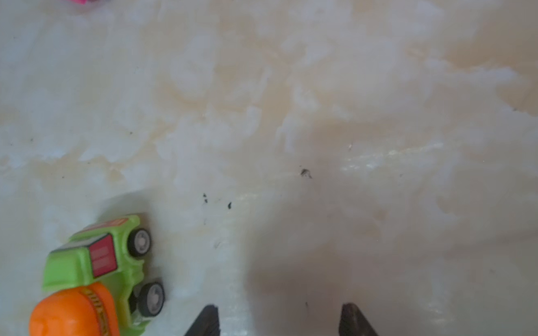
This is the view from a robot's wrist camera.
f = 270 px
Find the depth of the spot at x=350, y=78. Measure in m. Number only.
0.11
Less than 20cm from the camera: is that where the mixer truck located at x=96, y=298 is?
yes
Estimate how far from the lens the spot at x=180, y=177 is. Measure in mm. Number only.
124
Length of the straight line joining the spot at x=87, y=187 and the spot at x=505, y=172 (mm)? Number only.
178
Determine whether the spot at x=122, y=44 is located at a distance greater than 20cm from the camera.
no
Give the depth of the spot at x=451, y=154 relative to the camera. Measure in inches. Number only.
4
